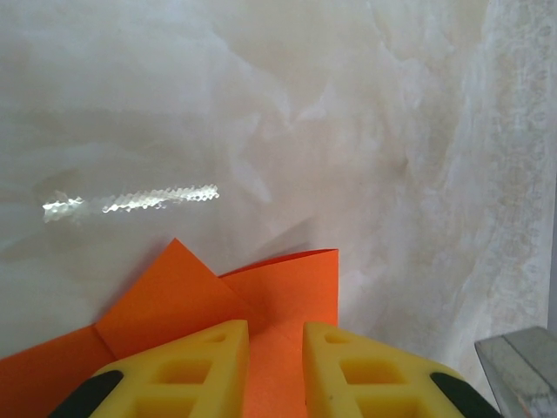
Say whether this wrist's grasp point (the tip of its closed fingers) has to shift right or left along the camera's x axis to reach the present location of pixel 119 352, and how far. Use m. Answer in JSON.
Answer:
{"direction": "left", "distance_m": 0.034}

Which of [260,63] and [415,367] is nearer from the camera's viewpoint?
[415,367]

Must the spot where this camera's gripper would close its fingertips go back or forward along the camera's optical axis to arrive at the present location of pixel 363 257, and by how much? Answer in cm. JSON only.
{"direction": "forward", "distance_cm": 4.3}

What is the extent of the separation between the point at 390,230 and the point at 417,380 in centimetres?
9.5

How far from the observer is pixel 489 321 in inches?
10.35

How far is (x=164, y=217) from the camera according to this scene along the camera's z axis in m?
0.079

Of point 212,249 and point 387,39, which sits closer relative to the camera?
point 212,249

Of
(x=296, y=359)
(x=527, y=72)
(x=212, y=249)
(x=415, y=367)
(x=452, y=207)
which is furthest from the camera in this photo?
(x=527, y=72)

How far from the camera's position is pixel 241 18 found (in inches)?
3.50

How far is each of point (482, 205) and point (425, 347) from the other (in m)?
0.110

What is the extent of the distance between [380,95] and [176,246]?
0.102 m

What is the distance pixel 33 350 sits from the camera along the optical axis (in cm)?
6.3

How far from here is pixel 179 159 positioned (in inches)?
3.16

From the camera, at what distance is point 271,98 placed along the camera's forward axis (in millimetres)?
98

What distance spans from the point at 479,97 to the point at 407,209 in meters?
0.113

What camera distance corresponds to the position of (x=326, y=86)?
11.4 centimetres

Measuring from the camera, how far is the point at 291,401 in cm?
10.9

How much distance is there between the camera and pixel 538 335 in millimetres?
90

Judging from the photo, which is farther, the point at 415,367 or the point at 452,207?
the point at 452,207

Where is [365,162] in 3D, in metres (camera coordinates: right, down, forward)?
(0.036, -0.019, 0.132)

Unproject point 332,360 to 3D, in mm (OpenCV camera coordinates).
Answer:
(12, 30, 68)

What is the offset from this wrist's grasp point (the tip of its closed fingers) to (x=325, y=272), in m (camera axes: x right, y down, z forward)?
(0.017, -0.014, 0.020)

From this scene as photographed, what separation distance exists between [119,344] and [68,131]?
1.77 inches

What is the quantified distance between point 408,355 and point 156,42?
0.086 m

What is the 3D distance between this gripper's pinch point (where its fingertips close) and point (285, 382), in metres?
0.023

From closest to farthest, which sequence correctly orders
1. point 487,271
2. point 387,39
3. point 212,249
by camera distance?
point 212,249 < point 387,39 < point 487,271

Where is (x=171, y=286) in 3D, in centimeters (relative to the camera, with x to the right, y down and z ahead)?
(-2.4, 1.7, 7.9)
